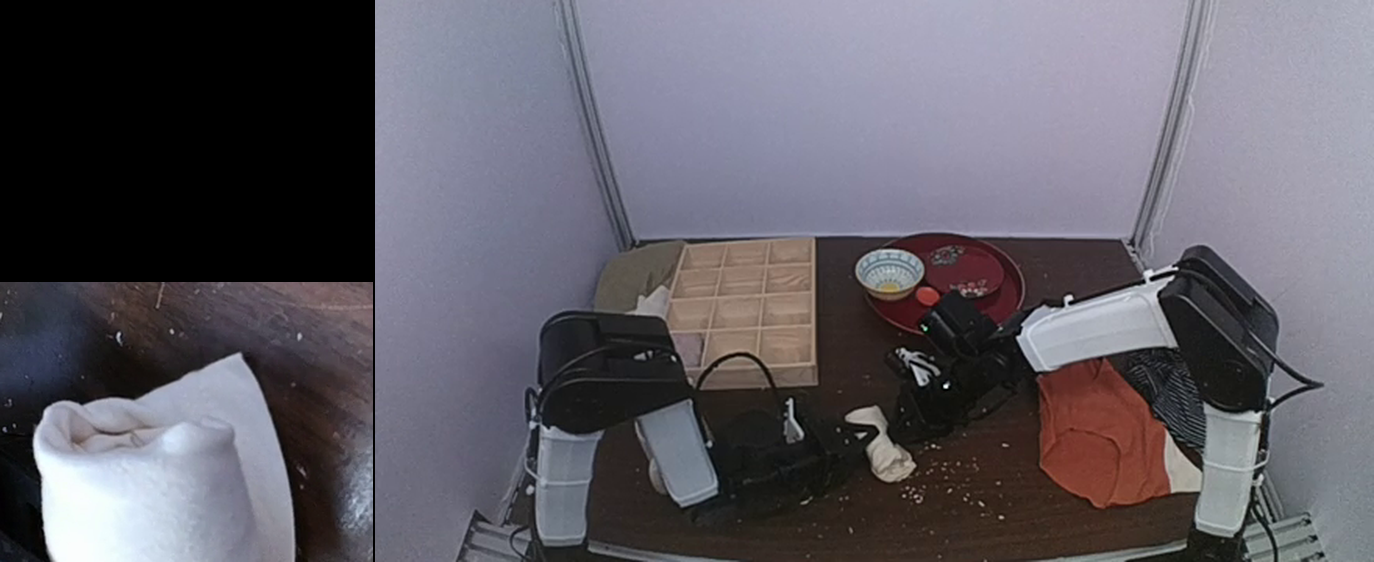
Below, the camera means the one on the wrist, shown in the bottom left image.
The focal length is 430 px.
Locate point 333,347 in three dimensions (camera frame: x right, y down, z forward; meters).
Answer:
(0.031, -0.016, 0.084)

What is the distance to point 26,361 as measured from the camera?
184 millimetres

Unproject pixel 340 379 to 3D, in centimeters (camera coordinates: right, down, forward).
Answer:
(3.2, -0.9, 8.4)

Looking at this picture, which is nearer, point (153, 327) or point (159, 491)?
point (159, 491)

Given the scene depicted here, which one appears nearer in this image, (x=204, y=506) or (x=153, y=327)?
(x=204, y=506)

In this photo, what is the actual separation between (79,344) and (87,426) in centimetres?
6.7

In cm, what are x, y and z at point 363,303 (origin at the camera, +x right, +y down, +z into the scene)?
(3.5, -2.4, 7.8)

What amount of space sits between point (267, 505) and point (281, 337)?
4.0cm

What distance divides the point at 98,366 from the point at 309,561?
93 millimetres

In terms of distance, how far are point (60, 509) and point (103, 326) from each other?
0.247 ft

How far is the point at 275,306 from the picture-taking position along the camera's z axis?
0.092 metres

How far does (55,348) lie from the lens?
6.45 inches

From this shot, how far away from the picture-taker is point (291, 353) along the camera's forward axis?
0.300ft

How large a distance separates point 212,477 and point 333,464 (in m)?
0.030

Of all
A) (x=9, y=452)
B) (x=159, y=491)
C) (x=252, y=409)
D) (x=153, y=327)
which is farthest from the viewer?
(x=9, y=452)

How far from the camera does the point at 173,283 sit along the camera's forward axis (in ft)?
0.373

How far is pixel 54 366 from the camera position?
16.6 centimetres

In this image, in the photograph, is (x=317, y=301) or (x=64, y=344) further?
(x=64, y=344)

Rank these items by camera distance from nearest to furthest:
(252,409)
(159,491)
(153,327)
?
(159,491) → (252,409) → (153,327)

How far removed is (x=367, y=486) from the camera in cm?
8.3

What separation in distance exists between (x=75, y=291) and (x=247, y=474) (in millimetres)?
95

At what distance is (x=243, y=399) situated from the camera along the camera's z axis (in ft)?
0.329

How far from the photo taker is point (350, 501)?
8.6 cm
